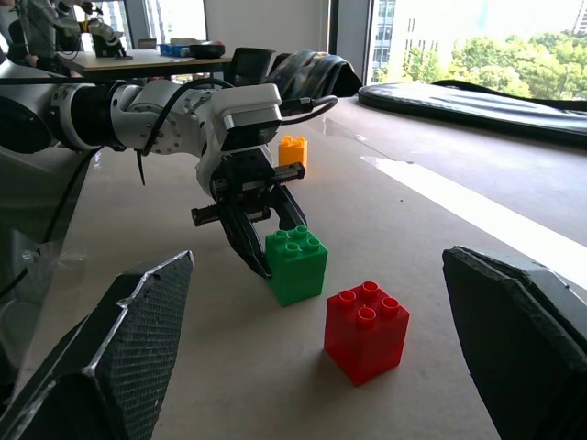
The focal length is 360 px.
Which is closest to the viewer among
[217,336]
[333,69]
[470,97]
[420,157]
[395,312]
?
[395,312]

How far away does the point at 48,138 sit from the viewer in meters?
0.337

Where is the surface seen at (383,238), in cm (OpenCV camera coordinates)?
(8.2, 1.7, 30.8)

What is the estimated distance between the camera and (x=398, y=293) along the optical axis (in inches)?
9.73

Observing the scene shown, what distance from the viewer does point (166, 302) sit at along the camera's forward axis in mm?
83

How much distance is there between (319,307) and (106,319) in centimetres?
18.5

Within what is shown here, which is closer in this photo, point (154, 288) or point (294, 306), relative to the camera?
point (154, 288)

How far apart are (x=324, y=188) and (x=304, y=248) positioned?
180 millimetres

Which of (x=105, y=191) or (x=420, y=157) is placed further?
(x=420, y=157)

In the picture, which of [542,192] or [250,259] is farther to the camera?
[542,192]

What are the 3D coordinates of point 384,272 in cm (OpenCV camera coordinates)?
(7.2, 4.0, 26.7)

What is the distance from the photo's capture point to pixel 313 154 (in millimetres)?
505

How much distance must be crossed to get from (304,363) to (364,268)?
10.0 cm

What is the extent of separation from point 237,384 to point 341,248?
14.5 centimetres

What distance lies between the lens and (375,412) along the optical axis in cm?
17.1

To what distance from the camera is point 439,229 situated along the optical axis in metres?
0.318

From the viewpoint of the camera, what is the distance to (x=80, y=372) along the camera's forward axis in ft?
0.183

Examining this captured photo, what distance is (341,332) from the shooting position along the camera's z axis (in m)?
0.186

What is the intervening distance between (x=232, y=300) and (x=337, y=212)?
0.151m

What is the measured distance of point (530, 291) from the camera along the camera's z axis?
2.71 inches

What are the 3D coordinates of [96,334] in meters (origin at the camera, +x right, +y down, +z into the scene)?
(-0.033, 0.020, 0.062)

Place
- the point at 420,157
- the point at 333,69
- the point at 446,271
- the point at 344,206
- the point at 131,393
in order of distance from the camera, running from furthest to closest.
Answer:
the point at 333,69 → the point at 420,157 → the point at 344,206 → the point at 446,271 → the point at 131,393

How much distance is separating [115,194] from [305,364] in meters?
0.297
